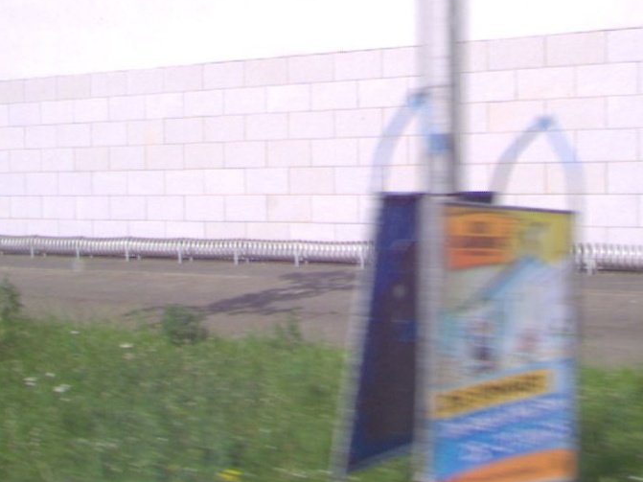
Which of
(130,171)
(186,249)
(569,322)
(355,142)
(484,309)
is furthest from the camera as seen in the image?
(130,171)

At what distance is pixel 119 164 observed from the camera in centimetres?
1840

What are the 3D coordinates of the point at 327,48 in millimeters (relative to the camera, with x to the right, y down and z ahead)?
(109, -3140, 15874)

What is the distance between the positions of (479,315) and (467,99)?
26.4 inches

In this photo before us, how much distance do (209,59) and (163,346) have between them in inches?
422

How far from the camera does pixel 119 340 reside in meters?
6.83

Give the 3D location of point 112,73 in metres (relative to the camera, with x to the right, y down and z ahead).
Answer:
(-4.02, -3.13, 18.37)

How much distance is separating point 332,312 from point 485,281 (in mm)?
7478

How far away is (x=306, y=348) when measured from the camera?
22.5 feet

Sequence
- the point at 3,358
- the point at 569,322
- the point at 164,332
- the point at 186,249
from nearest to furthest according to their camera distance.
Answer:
the point at 569,322, the point at 3,358, the point at 164,332, the point at 186,249

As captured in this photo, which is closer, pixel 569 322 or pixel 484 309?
pixel 484 309

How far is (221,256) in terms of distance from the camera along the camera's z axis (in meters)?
17.2

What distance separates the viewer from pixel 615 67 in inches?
528

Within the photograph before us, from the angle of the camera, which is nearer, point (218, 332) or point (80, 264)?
point (218, 332)

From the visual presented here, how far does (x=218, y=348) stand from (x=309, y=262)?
8.33 meters

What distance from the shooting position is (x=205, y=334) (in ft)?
26.1

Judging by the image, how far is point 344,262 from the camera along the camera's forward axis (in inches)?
612

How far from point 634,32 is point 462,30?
36.9ft

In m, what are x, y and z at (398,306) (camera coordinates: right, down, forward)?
(0.26, 0.20, 3.11)

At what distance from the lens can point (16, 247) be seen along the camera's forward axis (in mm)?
20075

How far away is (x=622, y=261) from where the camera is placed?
1335cm

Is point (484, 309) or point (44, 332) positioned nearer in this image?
point (484, 309)

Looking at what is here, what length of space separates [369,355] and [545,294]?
3.81 meters
